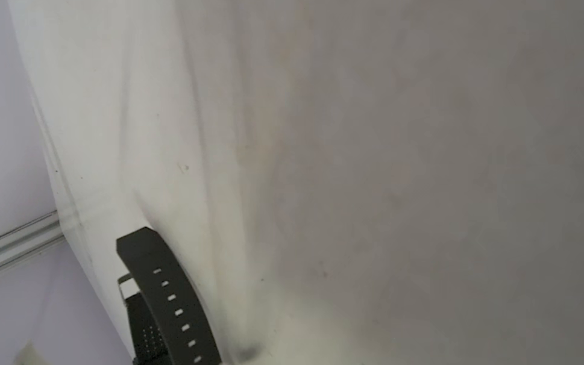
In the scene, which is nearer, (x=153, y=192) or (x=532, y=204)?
(x=532, y=204)

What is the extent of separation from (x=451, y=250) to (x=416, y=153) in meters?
0.02

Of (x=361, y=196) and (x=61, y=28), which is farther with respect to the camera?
(x=61, y=28)

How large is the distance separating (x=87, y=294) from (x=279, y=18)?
1.877 feet

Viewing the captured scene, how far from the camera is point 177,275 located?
0.572 ft

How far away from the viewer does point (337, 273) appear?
0.315 feet

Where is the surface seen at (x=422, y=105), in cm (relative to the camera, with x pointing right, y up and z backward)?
(1.9, 1.1, -6.6)

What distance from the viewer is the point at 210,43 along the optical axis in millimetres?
98

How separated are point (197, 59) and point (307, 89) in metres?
0.04

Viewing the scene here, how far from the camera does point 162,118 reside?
0.440 ft

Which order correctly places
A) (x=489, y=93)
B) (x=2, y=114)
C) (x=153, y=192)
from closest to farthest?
(x=489, y=93) < (x=153, y=192) < (x=2, y=114)

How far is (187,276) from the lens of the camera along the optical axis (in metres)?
0.18

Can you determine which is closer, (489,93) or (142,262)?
(489,93)

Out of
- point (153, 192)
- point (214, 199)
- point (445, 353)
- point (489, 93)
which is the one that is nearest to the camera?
point (489, 93)

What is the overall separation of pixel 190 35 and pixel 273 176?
0.04 metres

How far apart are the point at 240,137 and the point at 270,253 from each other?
0.03 meters

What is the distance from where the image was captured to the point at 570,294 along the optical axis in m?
0.06

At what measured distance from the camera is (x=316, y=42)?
75 mm

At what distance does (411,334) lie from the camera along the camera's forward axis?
0.09m

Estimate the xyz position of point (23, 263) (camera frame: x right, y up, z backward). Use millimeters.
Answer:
(-383, -107, -521)

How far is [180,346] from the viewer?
16.6cm

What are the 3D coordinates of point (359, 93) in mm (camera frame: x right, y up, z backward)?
(11, 14, -73)

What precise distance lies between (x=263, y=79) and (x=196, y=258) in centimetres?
9.3
